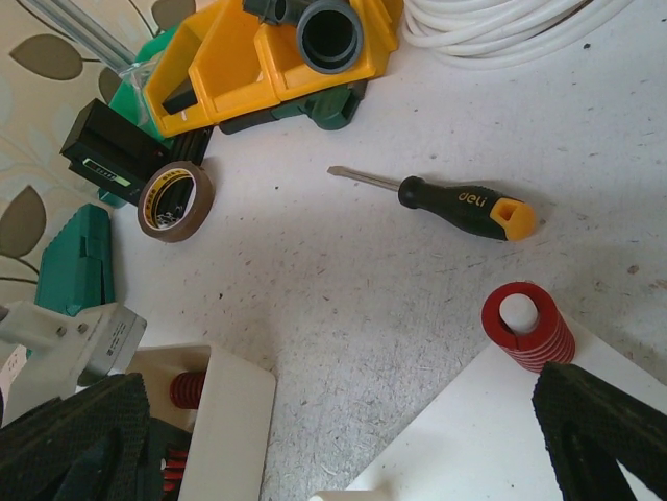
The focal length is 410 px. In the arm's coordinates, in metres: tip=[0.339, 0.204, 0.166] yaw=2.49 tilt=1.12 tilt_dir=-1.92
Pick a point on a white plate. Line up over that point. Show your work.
White plate: pixel (469, 438)
Spot straight below the gripper: (500, 452)
Error right in the image ≈ -0.015 m
Error up in the image ≈ 0.008 m
Image right, in the arm's axes = (cos(yaw), sin(yaw)) = (cos(2.49), sin(2.49)) = (-0.795, 0.606)
Image up, in the arm's axes = (-sin(yaw), cos(yaw)) = (-0.606, -0.795)
Move = error right × image right + error up × image up = -0.015 × (-0.795, 0.606) + 0.008 × (-0.606, -0.795) = (0.007, -0.015) m
New position = tip + move = (0.339, 0.204) + (0.007, -0.015) = (0.346, 0.189) m
Length of the move = √(0.007² + (-0.015)²) = 0.017 m
Lined up before moving (within 0.02 m)? 0.017 < 0.02, so yes
